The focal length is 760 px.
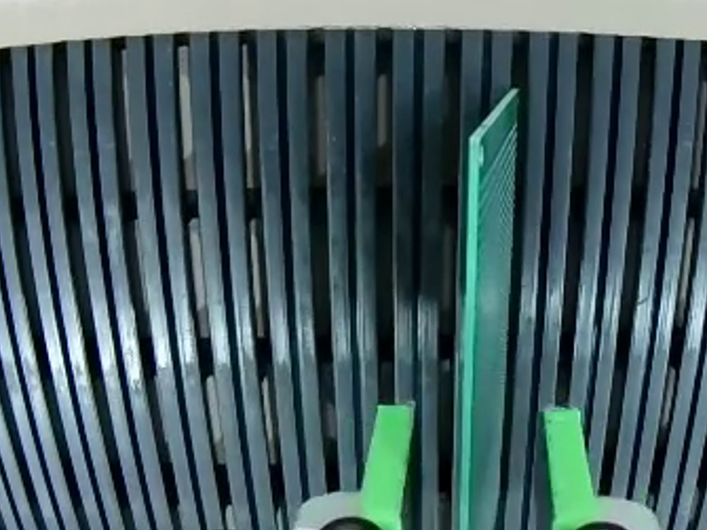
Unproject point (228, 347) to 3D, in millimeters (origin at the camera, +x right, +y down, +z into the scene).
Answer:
(-33, 21, 196)

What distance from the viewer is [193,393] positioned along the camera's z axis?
20.1 centimetres

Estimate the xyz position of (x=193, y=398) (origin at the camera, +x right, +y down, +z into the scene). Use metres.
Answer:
(-0.044, 0.036, 0.201)

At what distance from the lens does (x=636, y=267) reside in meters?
0.187

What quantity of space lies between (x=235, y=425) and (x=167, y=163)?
7.3cm

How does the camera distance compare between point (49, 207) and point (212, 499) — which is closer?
point (49, 207)

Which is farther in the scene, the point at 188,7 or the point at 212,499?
the point at 212,499

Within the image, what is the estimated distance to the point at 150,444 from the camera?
20.7 centimetres

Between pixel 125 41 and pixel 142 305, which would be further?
pixel 142 305

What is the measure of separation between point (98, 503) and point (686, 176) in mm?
192

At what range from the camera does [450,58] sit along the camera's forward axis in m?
0.174

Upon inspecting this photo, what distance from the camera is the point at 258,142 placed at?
183 mm

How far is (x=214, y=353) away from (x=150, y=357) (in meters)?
0.020

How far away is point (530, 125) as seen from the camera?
175 mm

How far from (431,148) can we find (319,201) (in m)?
0.031

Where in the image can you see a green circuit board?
(488, 269)

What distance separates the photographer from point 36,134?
0.600 feet

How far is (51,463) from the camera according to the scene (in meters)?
0.210
